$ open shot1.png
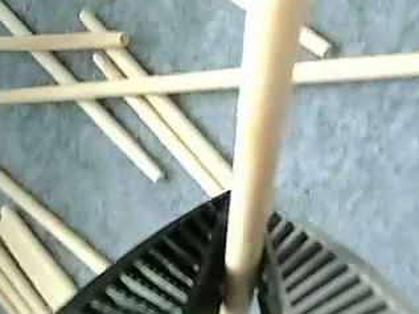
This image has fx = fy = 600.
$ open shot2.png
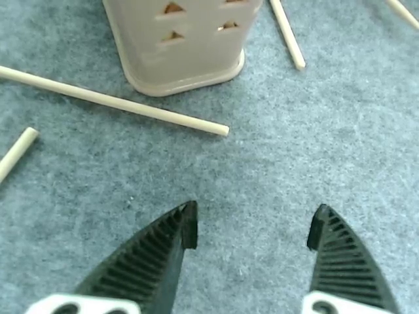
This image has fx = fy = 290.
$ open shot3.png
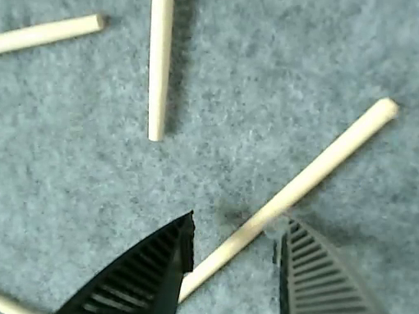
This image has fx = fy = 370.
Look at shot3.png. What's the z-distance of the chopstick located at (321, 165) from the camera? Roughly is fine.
roughly 126 millimeters
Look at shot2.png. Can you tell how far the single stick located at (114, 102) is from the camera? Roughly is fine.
roughly 161 millimeters
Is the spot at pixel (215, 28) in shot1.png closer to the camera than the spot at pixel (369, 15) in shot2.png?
yes
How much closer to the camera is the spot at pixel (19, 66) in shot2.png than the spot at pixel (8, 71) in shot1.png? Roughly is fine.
78 millimeters
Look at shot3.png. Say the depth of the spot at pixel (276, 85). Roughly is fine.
roughly 126 millimeters
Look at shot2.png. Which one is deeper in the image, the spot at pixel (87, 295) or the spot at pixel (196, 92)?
the spot at pixel (196, 92)
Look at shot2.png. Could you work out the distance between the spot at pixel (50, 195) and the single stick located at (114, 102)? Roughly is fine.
roughly 57 millimeters
